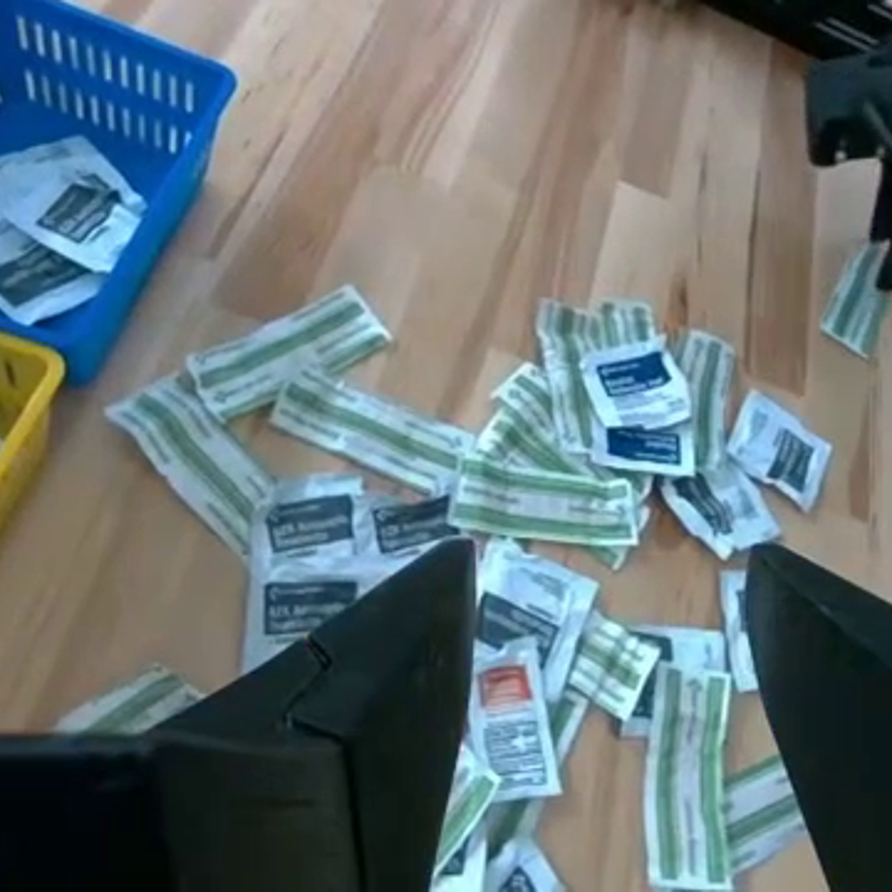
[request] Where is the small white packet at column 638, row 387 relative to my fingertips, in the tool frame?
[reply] right 0.034 m; down 0.052 m; forward 0.294 m
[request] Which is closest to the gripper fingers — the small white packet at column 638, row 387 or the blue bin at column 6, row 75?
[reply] small white packet
